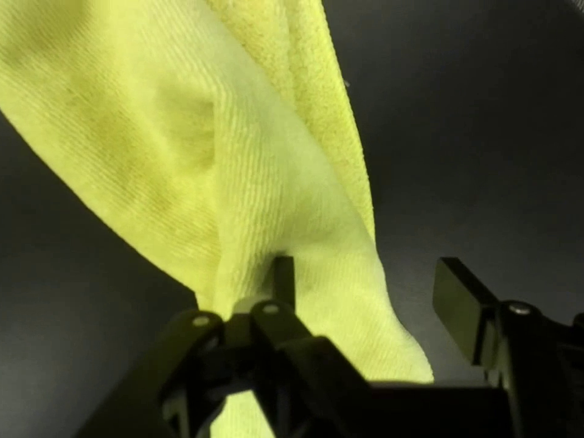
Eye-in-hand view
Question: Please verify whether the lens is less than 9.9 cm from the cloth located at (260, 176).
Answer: no

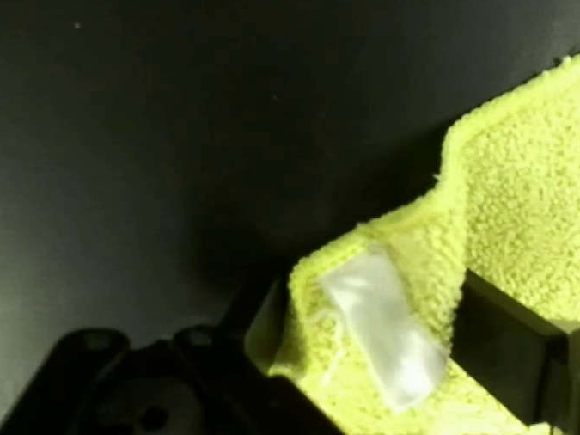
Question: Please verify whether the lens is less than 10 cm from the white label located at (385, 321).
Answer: no

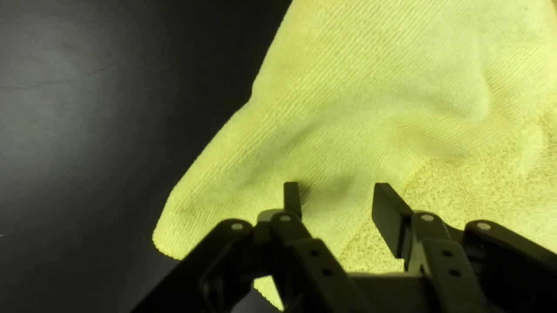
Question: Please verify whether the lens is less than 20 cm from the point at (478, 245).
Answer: yes

